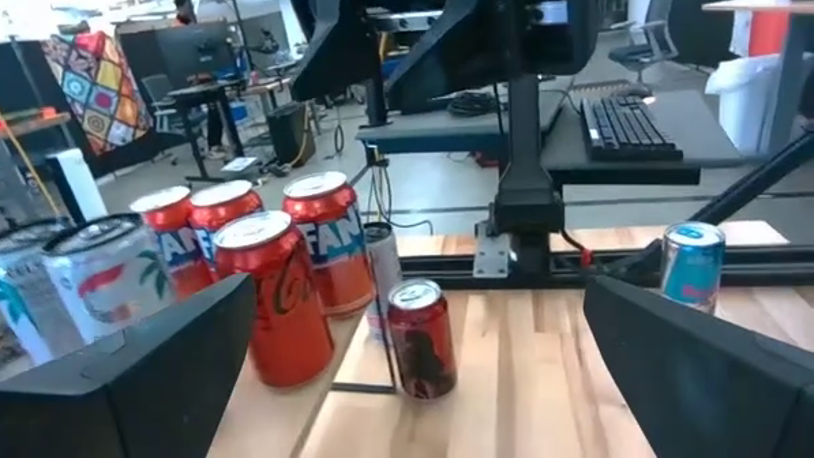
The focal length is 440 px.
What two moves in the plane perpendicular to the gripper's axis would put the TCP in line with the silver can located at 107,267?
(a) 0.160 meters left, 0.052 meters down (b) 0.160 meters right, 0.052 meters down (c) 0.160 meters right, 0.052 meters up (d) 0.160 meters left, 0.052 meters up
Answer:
a
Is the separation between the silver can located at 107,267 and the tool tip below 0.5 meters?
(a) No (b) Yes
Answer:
b
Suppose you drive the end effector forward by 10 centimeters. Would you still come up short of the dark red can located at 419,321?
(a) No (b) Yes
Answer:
b
